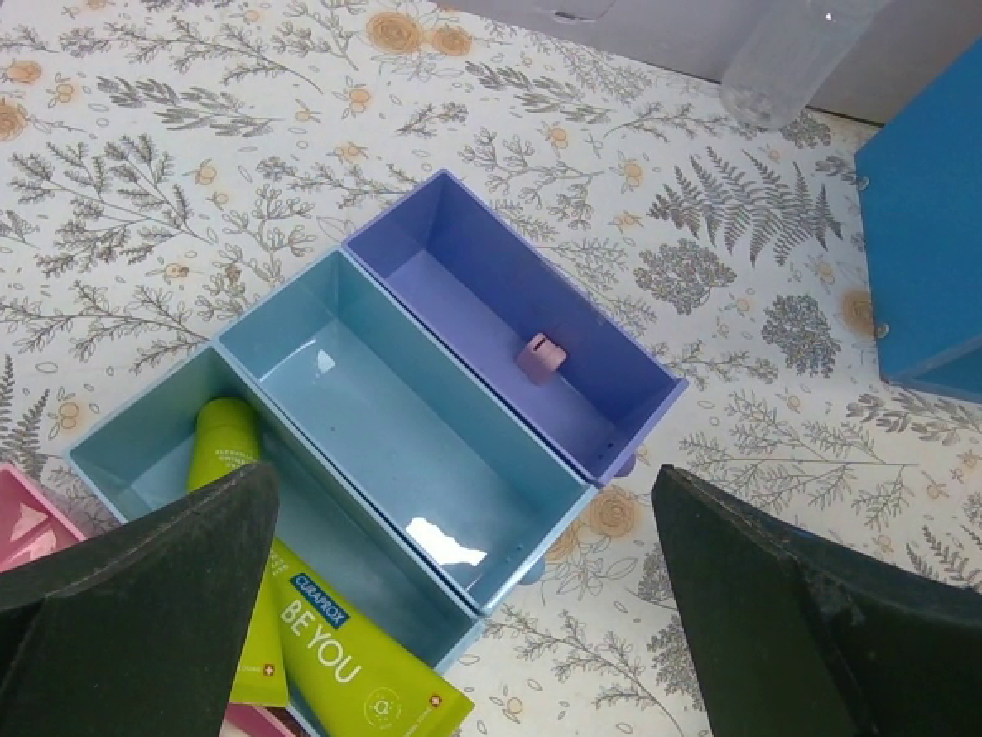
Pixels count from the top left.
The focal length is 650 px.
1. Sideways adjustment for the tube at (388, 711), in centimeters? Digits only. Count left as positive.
3
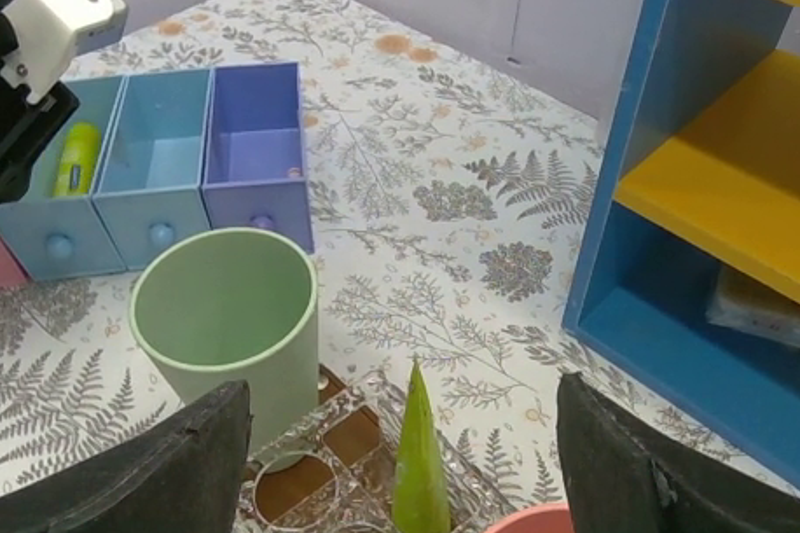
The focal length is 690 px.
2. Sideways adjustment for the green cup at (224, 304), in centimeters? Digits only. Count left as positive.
10
